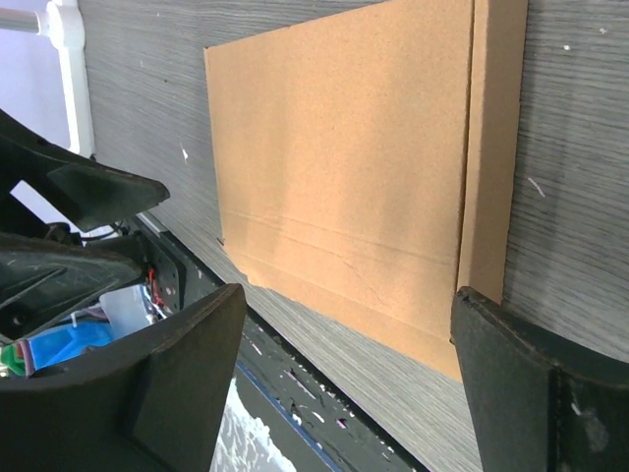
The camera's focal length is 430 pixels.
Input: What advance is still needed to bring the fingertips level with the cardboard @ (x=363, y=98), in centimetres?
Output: 8.1
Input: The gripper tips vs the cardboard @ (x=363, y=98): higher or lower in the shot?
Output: lower
